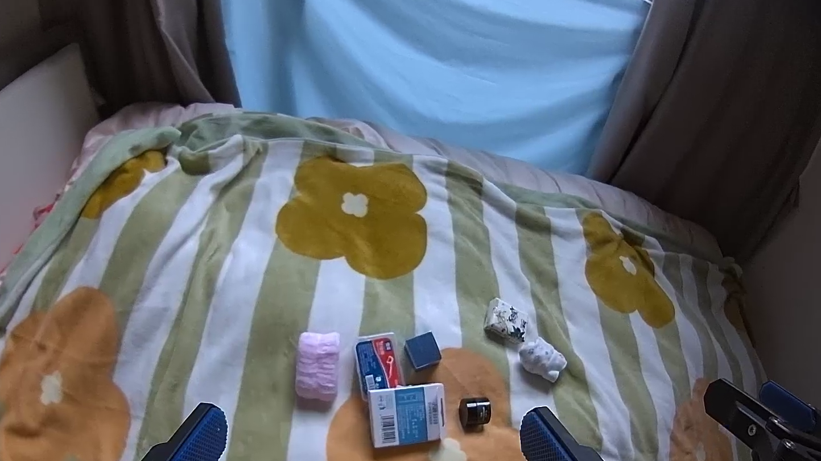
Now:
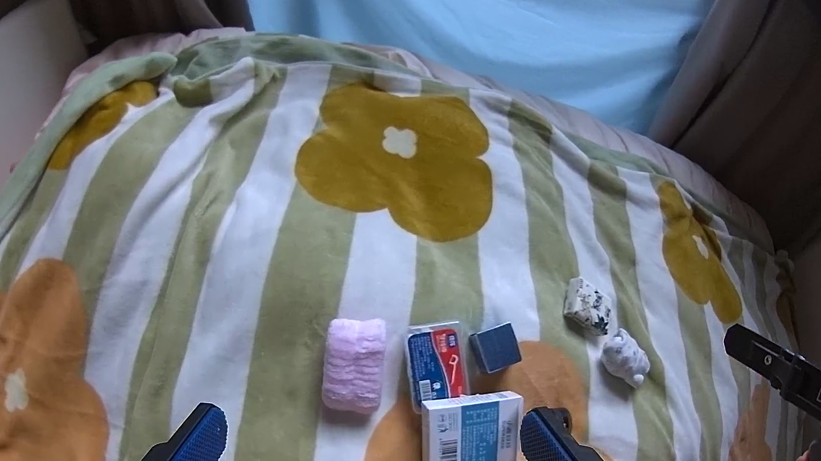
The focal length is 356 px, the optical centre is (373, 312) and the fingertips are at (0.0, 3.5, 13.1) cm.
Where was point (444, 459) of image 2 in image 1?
[384, 431]
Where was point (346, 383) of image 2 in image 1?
[312, 376]
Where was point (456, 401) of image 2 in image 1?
[393, 389]
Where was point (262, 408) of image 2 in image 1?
[252, 400]
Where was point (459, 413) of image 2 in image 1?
[393, 395]
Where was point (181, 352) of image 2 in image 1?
[192, 359]
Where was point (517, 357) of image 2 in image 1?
[437, 356]
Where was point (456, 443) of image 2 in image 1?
[393, 418]
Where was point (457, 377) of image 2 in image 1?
[394, 373]
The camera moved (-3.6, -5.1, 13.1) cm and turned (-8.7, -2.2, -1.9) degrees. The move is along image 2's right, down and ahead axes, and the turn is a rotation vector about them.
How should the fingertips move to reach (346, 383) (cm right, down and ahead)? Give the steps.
Match in image 1: (312, 376)
Lens distortion: small
Without the rotation = (312, 376) rotated by (8.7, 2.2, 1.9) degrees = (326, 319)
Disparity in y = 319 - 383 = -64 px
Pixels from centre = 319 - 312 = 7 px
Depth = (focal length * move down - pixels from centre * move ahead) / disparity = (356 * (-5.1) - 7 * 13.1) / (-64) = (-1815.6 - 91.7) / (-64) = -1907.3 / (-64) = 29.8 cm
Right of the camera = (x - centre x) * depth / focal length = (346 - 373) * 29.8 / 356 = -2.3 cm
Down from the camera = (y - centre y) * depth / focal length = (383 - 312) * 29.8 / 356 = 5.9 cm
From the fingertips = (right, down, depth) - fingertips = (-2.3, 5.9, 29.8) - (0.0, 3.5, 13.1) = (-2.3, 2.4, 16.7) cm
Between the fingers? no
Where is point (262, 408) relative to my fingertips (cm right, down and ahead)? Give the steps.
Match in image 1: (252, 400)
Lens distortion: small
Without the rotation = (252, 400) rotated by (8.7, 2.2, 1.9) degrees = (268, 340)
Disparity in y = 340 - 408 = -68 px
Pixels from centre = 340 - 312 = 28 px
Depth = (focal length * move down - pixels from centre * move ahead) / disparity = (356 * (-5.1) - 28 * 13.1) / (-68) = (-1815.6 - 366.8) / (-68) = -2182.4 / (-68) = 32.1 cm
Right of the camera ~ -10.7 cm
Down from the camera ~ 9.3 cm
From the fingertips = (right, down, depth) - fingertips = (-10.7, 9.3, 32.1) - (0.0, 3.5, 13.1) = (-10.7, 5.8, 19.0) cm
Between the fingers? no
